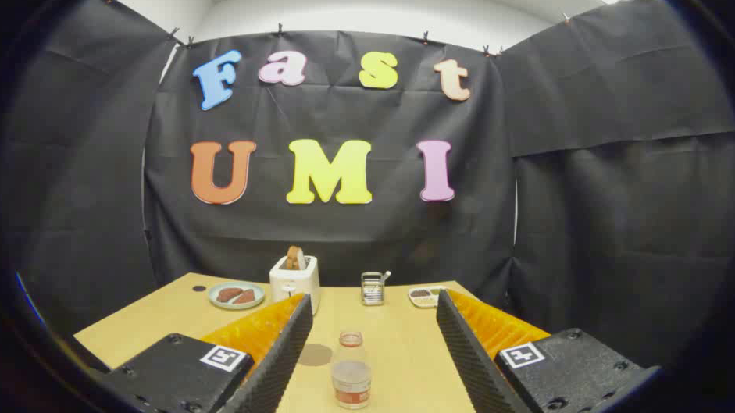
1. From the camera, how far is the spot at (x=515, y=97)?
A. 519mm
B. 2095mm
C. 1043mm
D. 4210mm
C. 1043mm
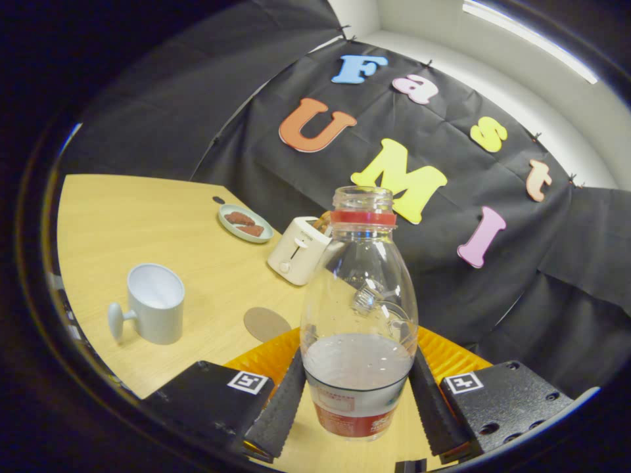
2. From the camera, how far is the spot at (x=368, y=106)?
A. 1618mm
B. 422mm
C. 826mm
C. 826mm
